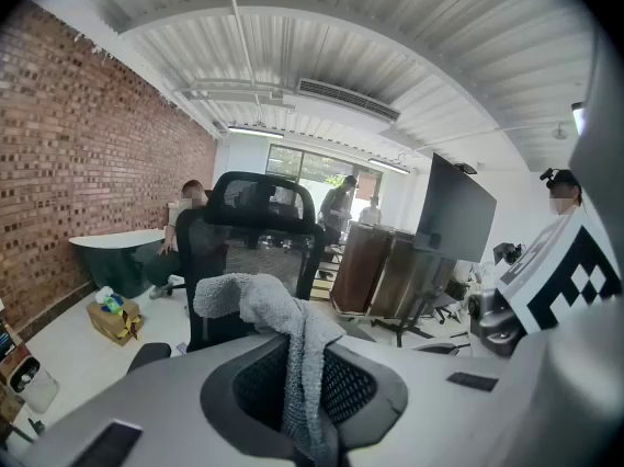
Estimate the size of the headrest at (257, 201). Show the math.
Real size ~ 29.8 cm
Endpoints: (210, 196), (313, 207)
Size in pixels = sqrt((313 - 210)**2 + (207 - 196)**2) = 104 px
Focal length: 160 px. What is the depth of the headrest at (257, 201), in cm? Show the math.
Depth = focal length * real size / size in pixels = 160 * 29.8 / 104 = 45.8 cm
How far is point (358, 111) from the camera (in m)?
1.670
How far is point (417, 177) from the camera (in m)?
3.564
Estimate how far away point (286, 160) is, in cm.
367.7
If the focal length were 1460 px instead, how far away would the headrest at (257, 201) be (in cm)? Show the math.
Depth = focal length * real size / size in pixels = 1460 * 29.8 / 104 = 418.3 cm
